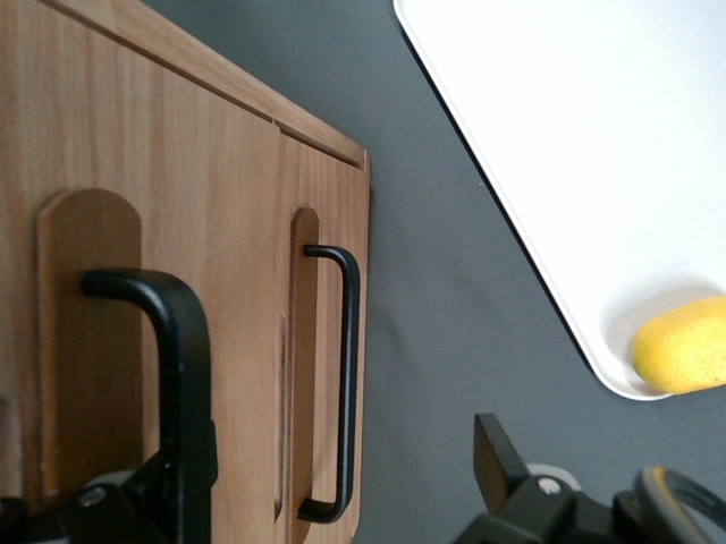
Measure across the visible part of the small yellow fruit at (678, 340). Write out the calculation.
Real size: about 5.6 cm
Opposite edges: (678, 307), (678, 392)
Size in pixels = 392 - 307 = 85 px
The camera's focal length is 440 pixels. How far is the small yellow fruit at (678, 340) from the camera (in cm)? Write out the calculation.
Distance = focal length * real size / size in pixels = 440 * 5.6 / 85 = 29.0 cm
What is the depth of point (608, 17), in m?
0.309
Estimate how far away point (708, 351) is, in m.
0.271
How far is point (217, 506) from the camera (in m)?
0.188
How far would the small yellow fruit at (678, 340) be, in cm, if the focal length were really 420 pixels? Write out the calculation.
Distance = focal length * real size / size in pixels = 420 * 5.6 / 85 = 27.7 cm
